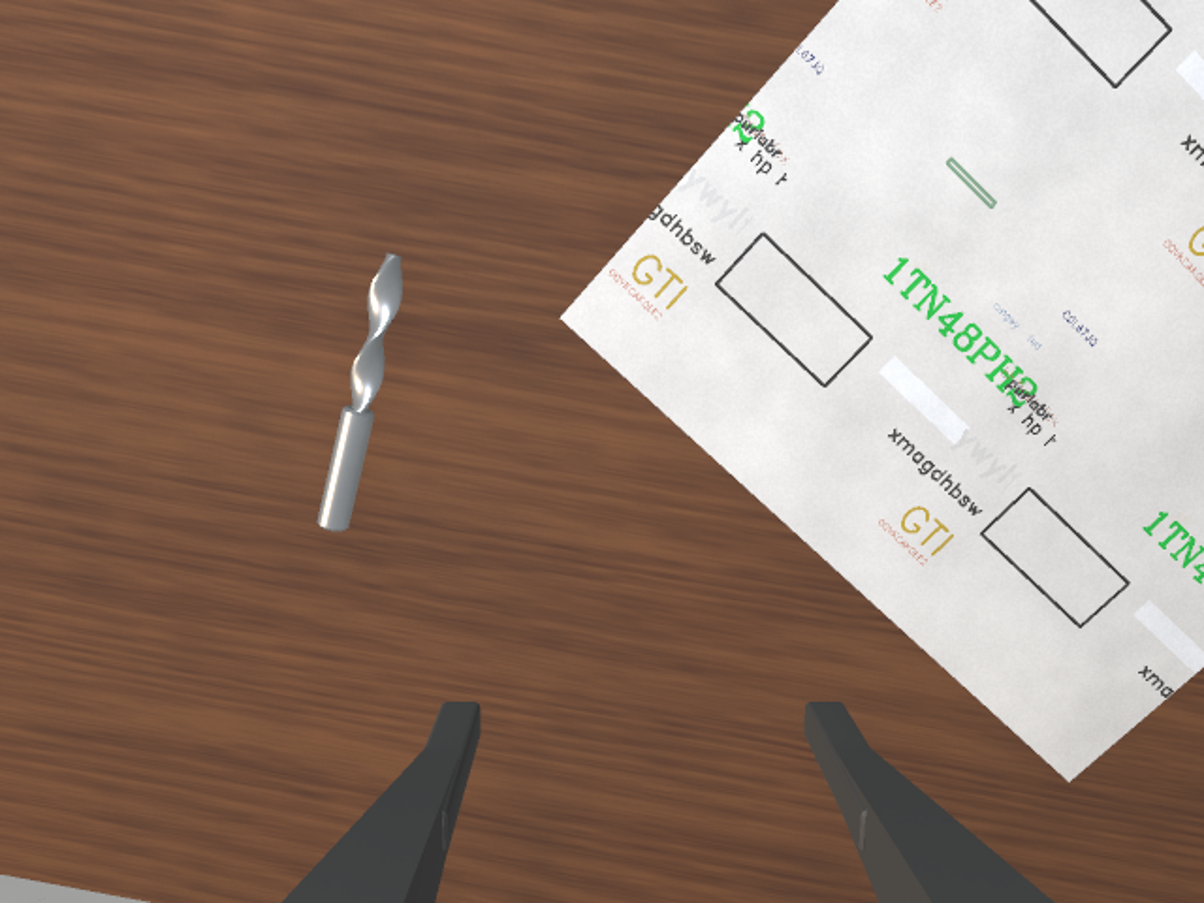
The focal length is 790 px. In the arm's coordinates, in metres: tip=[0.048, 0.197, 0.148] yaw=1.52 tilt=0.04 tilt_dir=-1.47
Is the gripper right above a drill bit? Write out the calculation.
Drill bit: pixel (362, 399)
Spot straight below the gripper: (638, 574)
Error right in the image ≈ -0.079 m
Error up in the image ≈ 0.053 m
Image right, in the arm's axes = (cos(yaw), sin(yaw)) = (cos(1.52), sin(1.52)) = (0.051, 0.999)
Image up, in the arm's axes = (-sin(yaw), cos(yaw)) = (-0.999, 0.051)
Move = error right × image right + error up × image up = -0.079 × (0.051, 0.999) + 0.053 × (-0.999, 0.051) = (-0.057, -0.076) m
New position = tip + move = (0.048, 0.197) + (-0.057, -0.076) = (-0.009, 0.121) m
Length of the move = √((-0.057)² + (-0.076)²) = 0.095 m
Lined up (within 0.02 m)? 0.095 ≥ 0.02, so no
